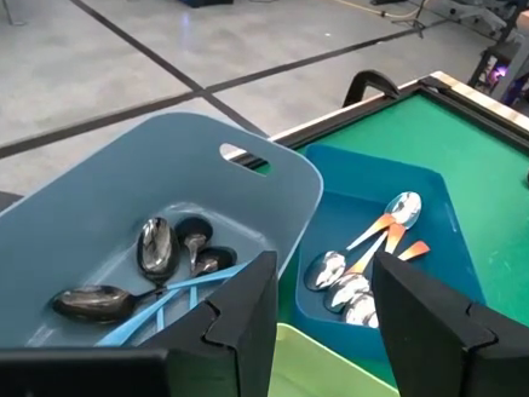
### If my eyes are on the shiny spoon at (x=193, y=229) and I'm where the camera is, should I glance left or right to spot the silver spoon at (x=327, y=265)?
right

### Which side of the silver spoon at (x=327, y=265), right or left in the image, would need padding to protect it from a sideways knock against the shiny spoon at (x=193, y=229)?
left

